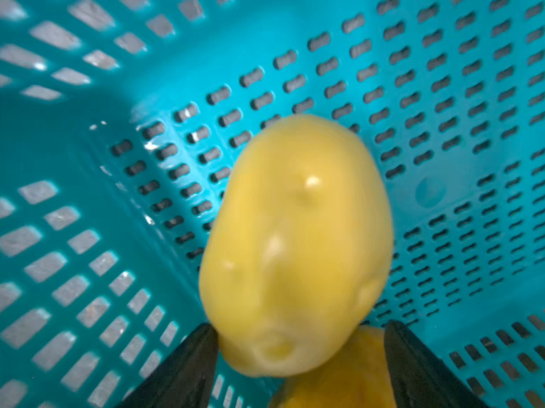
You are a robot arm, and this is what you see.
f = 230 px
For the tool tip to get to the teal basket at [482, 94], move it 3.3 inches to the right, 3.3 inches up and 2.1 inches forward.
